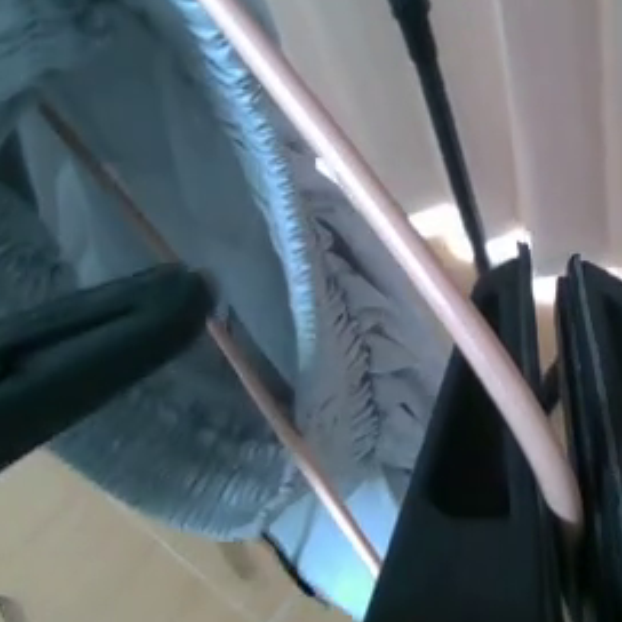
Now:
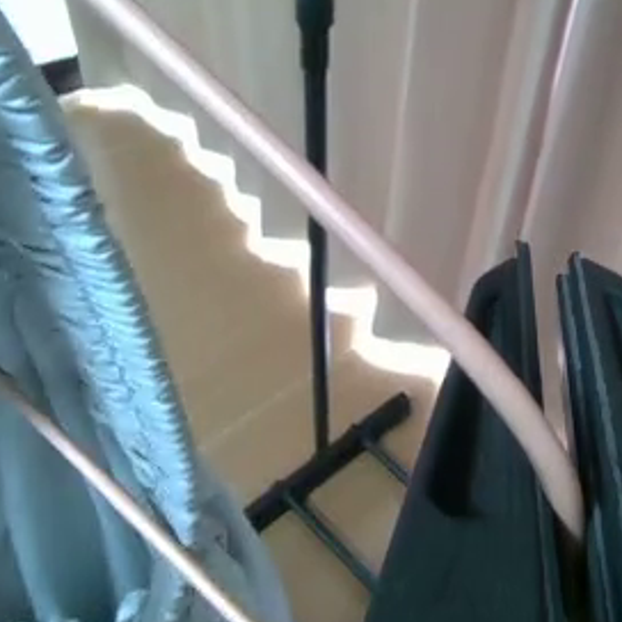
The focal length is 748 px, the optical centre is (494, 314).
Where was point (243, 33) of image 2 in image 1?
[315, 41]
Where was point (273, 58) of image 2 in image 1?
[351, 56]
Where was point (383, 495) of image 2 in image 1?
hidden
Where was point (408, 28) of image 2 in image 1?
out of view
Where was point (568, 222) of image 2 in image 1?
out of view
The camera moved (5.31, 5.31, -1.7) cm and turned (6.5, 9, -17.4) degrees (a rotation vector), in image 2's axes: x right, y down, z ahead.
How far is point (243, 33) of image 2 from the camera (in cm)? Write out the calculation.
Match in image 1: (315, 41)
Lens distortion: small
Without the rotation = (315, 41) rotated by (-6.5, -9, 17.4) degrees = (276, 65)
Shift in x = 276 - 243 = 33 px
Pixels from centre = 276 - 494 = -218 px
Depth = (focal length * move right - pixels from centre * move ahead) / shift = (748 * 5.31 - (-218) * (-1.7)) / 33 = (3971.88 - 370.6) / 33 = 3601.28 / 33 = 109.1 cm
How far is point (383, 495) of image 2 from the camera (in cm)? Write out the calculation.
Match in image 1: hidden, so can't triangulate
Depth ≈ 114.9 cm
